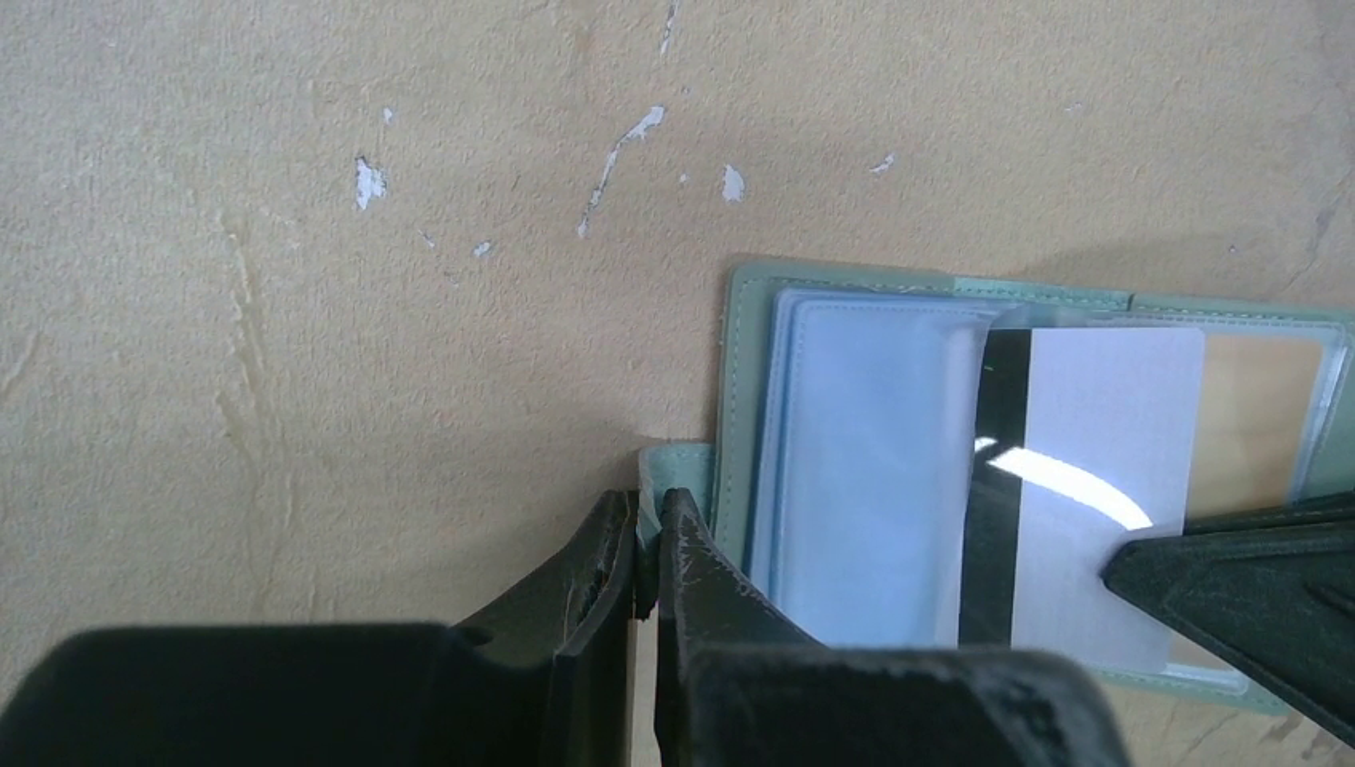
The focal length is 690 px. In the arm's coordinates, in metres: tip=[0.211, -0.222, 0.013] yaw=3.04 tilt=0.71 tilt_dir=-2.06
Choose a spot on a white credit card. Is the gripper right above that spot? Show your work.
White credit card: at (1111, 433)
Where the gripper would land: (645, 497)
Gap right in the picture: about 0.107 m
Gap up in the picture: about 0.012 m
Picture right, in the arm's axes = (cos(yaw), sin(yaw)) = (cos(3.04), sin(3.04)) = (-0.995, 0.101)
Picture up, in the arm's axes = (-sin(yaw), cos(yaw)) = (-0.101, -0.995)
Move = gap right * picture right + gap up * picture up = 0.107 * (-0.995, 0.101) + 0.012 * (-0.101, -0.995) = (-0.108, -0.001) m
Goal = tip + move = (0.211, -0.222) + (-0.108, -0.001) = (0.103, -0.223) m
Length of the move = sqrt((-0.108)^2 + (-0.001)^2) = 0.108 m
Lined up (within 0.02 m)? 0.108 >= 0.02, so no
